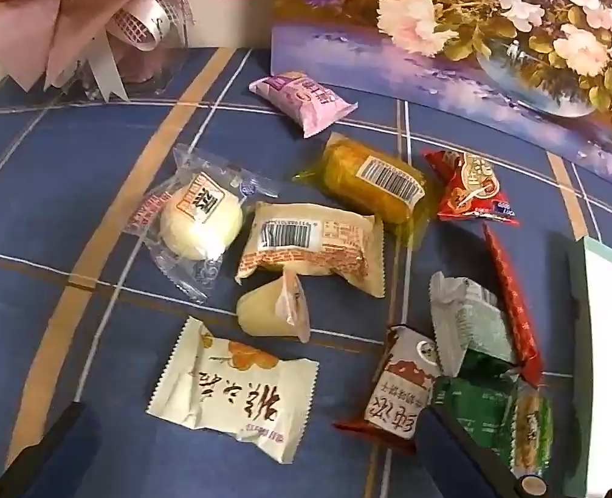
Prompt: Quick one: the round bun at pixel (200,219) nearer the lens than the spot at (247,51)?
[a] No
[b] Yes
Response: b

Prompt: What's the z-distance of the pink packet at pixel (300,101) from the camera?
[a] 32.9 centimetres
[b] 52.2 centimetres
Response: a

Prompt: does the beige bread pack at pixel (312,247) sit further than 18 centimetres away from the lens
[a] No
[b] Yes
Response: b

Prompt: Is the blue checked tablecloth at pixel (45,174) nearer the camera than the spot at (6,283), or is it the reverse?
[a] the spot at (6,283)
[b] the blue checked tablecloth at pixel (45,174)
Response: a

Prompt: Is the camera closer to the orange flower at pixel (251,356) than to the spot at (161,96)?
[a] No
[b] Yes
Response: b

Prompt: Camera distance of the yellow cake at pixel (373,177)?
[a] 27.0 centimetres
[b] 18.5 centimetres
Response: a

